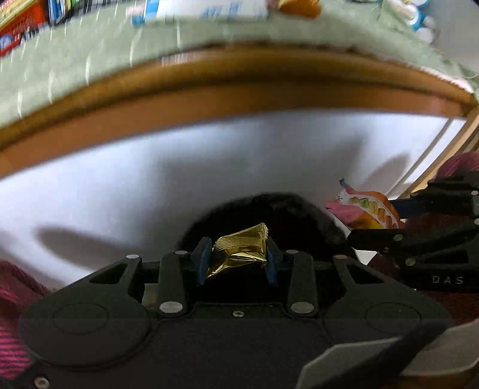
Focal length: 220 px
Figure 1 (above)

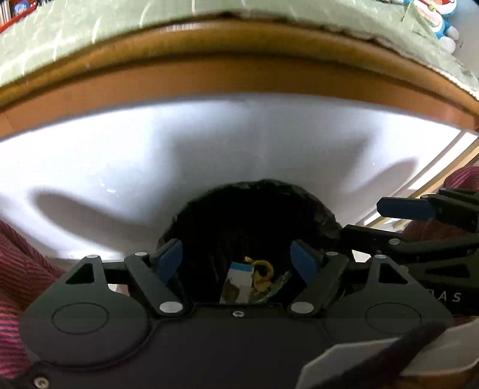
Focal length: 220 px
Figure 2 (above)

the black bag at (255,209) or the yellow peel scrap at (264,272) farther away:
the yellow peel scrap
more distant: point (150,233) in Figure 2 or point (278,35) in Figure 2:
point (150,233) in Figure 2
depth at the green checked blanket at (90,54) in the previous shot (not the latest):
10.3 centimetres
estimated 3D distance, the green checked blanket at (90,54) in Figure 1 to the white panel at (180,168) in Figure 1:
16.3 centimetres
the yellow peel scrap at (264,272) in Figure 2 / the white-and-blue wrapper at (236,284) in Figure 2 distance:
6.9 centimetres
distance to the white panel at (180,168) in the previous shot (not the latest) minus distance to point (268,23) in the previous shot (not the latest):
12.6 centimetres
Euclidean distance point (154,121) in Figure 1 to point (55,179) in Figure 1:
16.0 centimetres
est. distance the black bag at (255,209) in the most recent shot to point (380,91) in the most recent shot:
25.8 centimetres
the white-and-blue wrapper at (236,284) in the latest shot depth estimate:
43.4 centimetres
